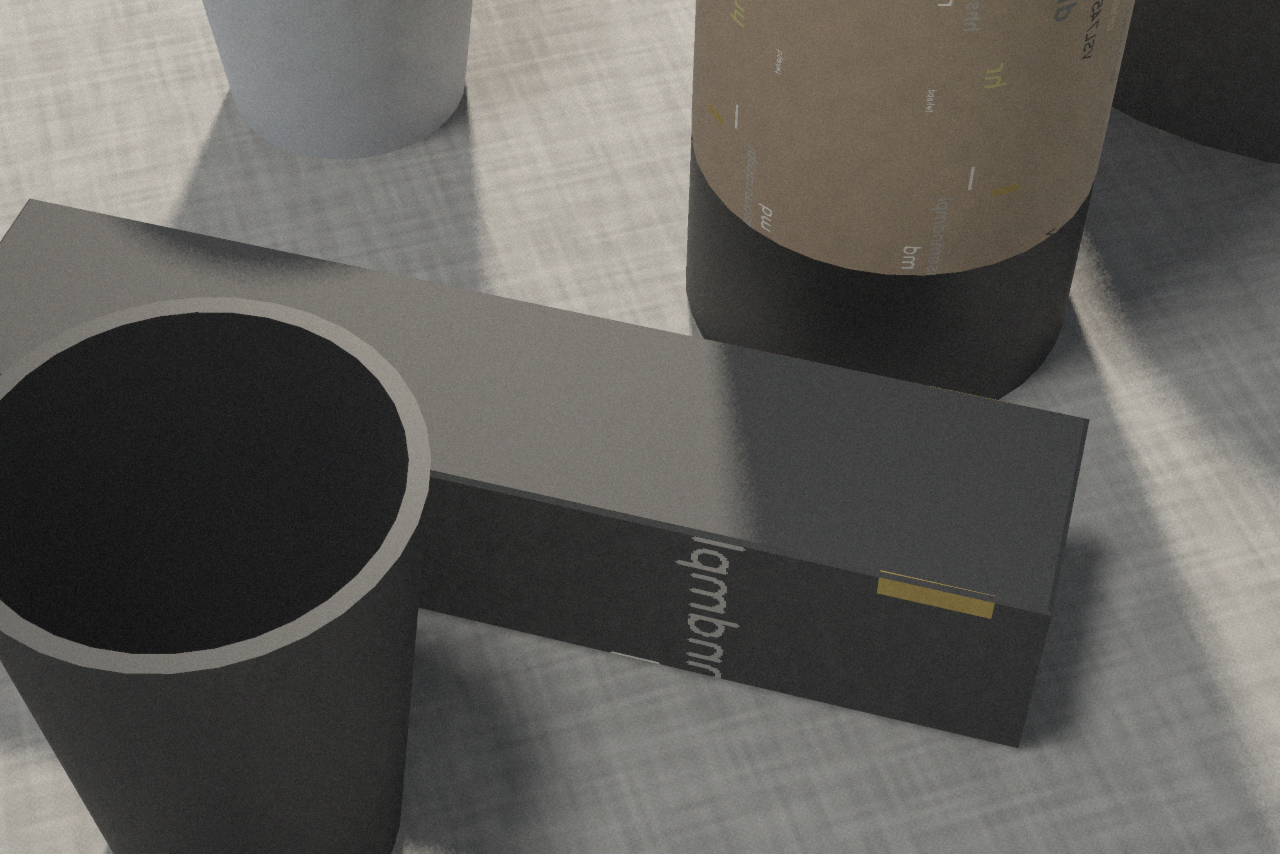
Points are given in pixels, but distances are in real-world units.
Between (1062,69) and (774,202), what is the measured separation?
5.6cm

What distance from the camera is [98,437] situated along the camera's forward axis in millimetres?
327

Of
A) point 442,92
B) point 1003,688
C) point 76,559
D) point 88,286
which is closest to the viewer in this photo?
point 76,559

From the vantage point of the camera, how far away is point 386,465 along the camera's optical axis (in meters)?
0.319

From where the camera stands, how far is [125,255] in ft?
1.297

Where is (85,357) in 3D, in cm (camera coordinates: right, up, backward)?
(-7.9, 1.0, -31.8)

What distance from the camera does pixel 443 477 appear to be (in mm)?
363

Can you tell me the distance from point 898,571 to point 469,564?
7.5 centimetres

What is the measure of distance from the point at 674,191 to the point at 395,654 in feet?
0.589

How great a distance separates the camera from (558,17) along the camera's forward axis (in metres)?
0.503

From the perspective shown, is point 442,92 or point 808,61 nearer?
point 808,61

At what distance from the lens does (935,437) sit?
0.369m

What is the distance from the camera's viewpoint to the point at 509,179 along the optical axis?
46.7cm

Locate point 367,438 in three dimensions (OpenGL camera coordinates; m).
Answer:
(-0.039, -0.002, -0.322)

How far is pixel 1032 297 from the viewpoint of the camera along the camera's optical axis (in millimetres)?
410

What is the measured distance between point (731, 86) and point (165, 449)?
0.117m

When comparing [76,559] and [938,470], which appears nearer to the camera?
[76,559]

